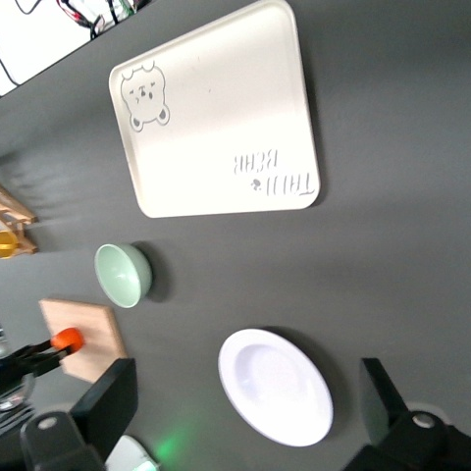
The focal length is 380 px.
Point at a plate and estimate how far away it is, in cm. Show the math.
Position in the image: (275, 387)
Endpoints: (226, 339), (324, 437)
Apparent span = sqrt((324 - 226)^2 + (437 - 339)^2) = 139 px
Real span ≈ 22.3 cm
Depth = focal length * real span / apparent span = 380 * 22.3 / 139 = 61.0 cm
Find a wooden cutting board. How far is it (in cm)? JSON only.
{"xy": [93, 319], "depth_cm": 94.0}
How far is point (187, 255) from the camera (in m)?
0.70
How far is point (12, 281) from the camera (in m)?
1.20
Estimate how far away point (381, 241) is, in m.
0.49
